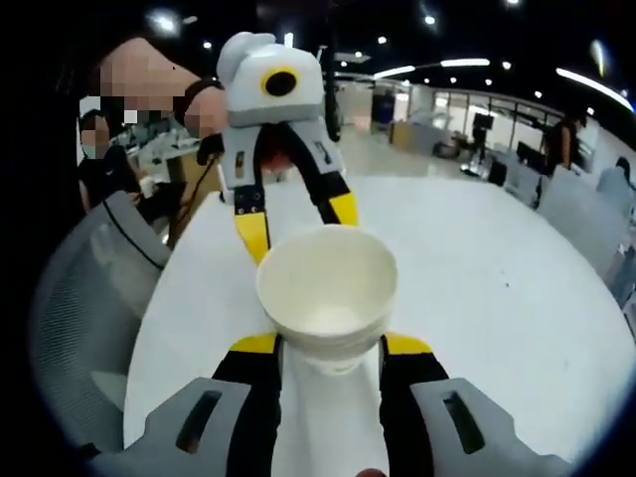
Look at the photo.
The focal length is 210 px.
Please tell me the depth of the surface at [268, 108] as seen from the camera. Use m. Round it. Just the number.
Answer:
0.14
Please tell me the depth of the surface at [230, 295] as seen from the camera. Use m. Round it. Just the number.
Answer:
0.26
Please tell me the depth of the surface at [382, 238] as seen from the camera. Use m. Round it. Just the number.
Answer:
0.38
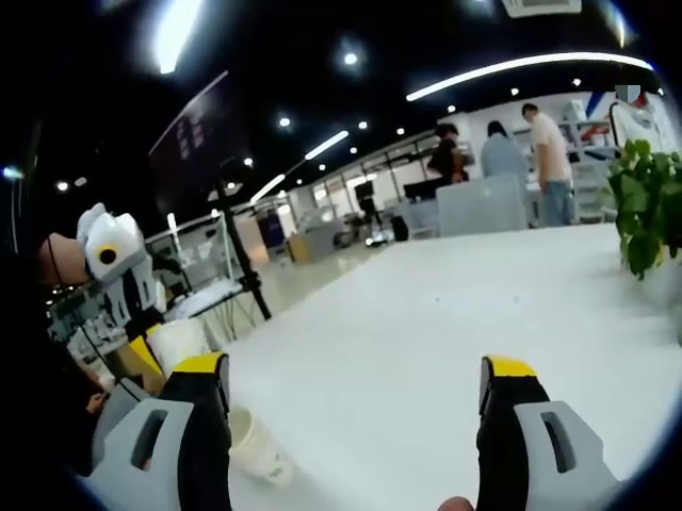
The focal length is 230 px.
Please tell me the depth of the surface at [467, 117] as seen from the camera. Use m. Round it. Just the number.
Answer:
3.96
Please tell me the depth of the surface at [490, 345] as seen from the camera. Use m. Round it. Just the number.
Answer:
0.31
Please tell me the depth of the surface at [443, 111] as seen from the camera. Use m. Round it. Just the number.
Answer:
4.18
